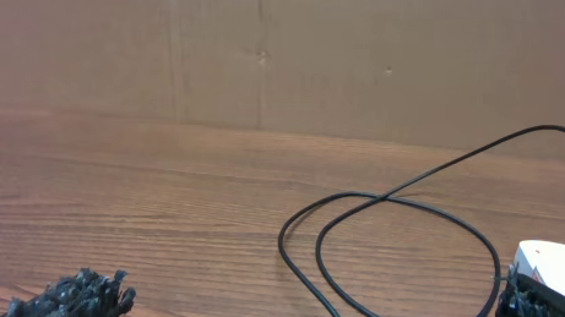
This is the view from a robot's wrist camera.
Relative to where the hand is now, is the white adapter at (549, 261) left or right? right
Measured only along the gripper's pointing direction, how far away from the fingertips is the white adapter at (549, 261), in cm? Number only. 17.5
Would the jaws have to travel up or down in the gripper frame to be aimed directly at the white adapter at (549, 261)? down
